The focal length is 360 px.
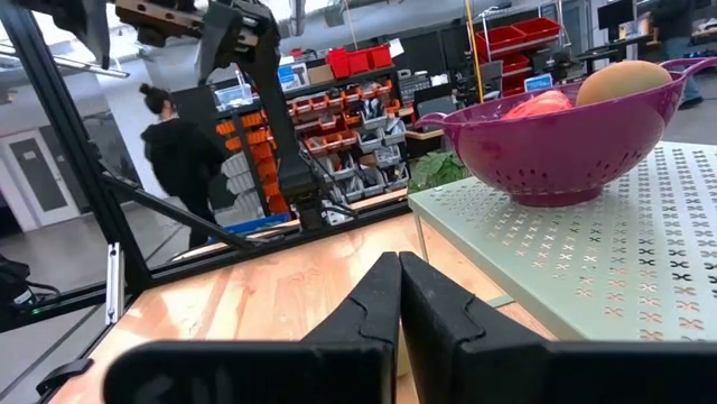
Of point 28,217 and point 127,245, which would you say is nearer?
point 127,245

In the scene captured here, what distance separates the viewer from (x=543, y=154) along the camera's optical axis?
21.5cm

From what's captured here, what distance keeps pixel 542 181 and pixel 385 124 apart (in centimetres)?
213.6

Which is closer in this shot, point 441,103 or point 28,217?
point 441,103

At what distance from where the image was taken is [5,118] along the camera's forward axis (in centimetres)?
425.1

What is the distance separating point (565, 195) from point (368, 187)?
7.105 ft

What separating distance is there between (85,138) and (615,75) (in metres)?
0.766

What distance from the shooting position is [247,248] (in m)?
0.737

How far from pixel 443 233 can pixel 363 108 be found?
210.6cm

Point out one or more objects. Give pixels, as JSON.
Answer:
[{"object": "person", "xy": [179, 157]}]

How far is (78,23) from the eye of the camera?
26.3cm

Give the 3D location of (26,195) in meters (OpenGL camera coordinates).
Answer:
(-4.100, 0.100, -4.416)

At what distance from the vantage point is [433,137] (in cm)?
230.1

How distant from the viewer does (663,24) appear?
408.3cm

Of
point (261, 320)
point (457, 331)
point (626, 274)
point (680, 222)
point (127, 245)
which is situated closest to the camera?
point (457, 331)

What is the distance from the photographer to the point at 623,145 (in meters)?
0.206

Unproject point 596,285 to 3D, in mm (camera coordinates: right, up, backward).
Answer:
(108, -37, -163)

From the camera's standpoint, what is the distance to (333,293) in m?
0.521
